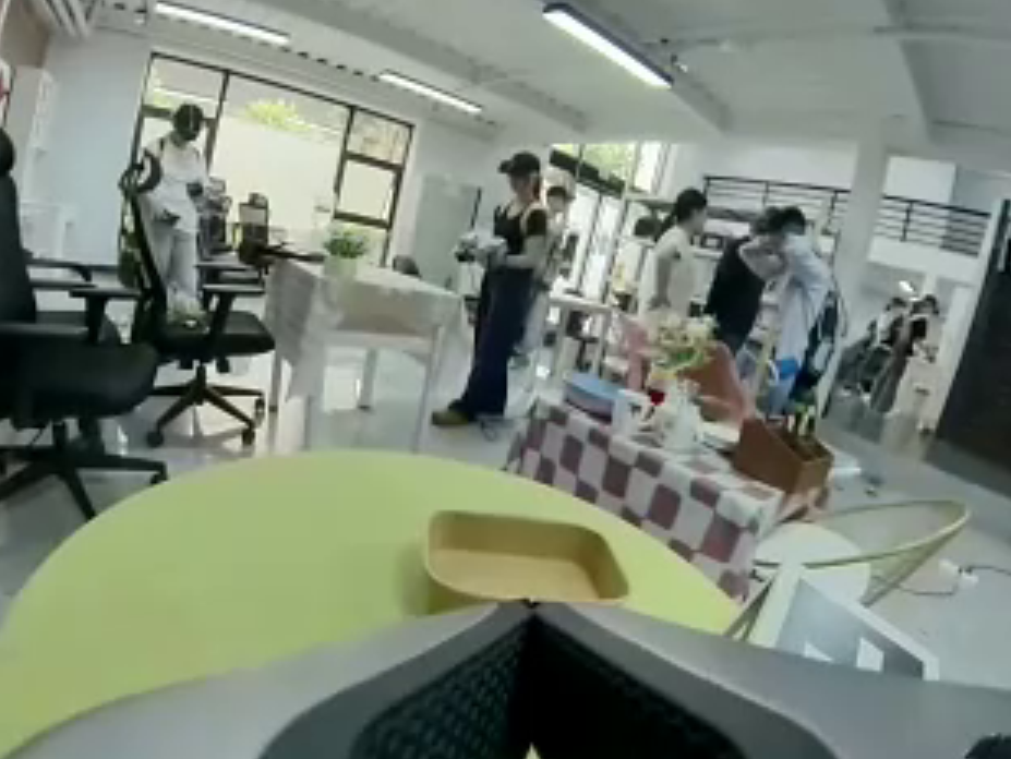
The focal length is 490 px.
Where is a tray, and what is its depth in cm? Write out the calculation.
Location: (479, 557)
Opposite edges: (426, 557), (613, 557)
Size in pixels = 613 - 426 = 187 px
True size: about 17.1 cm
Depth = focal length * true size / size in pixels = 490 * 17.1 / 187 = 44.8 cm
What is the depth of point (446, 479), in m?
0.58
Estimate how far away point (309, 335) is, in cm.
170.4
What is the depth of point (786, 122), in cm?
405.6
